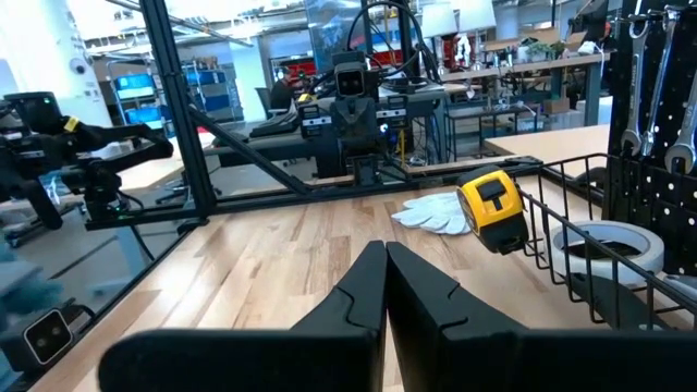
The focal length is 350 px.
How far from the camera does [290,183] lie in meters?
0.76

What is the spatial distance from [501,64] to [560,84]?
2.420ft

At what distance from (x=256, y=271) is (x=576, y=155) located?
83.9 cm

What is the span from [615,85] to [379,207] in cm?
41.7

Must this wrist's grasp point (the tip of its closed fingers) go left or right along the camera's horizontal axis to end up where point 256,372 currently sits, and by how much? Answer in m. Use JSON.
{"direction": "left", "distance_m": 0.020}

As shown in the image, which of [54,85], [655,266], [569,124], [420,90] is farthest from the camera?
[54,85]

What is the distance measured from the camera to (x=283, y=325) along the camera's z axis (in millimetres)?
390

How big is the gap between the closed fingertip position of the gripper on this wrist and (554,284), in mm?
345

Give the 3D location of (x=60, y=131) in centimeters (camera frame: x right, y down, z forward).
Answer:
(-50.6, -11.7, 60.3)

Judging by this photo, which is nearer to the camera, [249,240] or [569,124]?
[249,240]

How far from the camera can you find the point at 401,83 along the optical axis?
1199 mm

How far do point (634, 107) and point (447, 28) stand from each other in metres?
2.49

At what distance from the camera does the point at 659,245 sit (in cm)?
33.4

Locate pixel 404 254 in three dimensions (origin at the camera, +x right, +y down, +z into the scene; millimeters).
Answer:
(13, 15, 93)

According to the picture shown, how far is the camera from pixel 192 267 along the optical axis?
1.818 ft

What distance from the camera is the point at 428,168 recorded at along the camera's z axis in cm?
86.5

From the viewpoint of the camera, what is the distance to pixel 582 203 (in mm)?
589

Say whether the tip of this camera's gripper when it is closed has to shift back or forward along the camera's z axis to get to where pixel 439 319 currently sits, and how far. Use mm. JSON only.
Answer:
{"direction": "back", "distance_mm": 48}

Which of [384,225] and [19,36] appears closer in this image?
[384,225]

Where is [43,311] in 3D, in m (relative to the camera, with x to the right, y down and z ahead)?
(-0.338, 0.123, 0.380)

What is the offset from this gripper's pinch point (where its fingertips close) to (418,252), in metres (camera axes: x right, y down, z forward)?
(0.083, 0.058, 0.397)

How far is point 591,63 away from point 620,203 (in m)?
2.89

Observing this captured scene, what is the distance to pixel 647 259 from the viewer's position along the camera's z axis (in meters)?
0.32

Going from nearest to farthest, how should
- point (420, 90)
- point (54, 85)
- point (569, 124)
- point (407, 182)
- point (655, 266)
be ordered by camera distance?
point (655, 266) → point (407, 182) → point (420, 90) → point (569, 124) → point (54, 85)

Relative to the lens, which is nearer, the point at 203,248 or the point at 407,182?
the point at 203,248

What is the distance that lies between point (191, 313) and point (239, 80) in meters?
4.50

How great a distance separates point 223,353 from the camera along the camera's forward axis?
0.113 feet
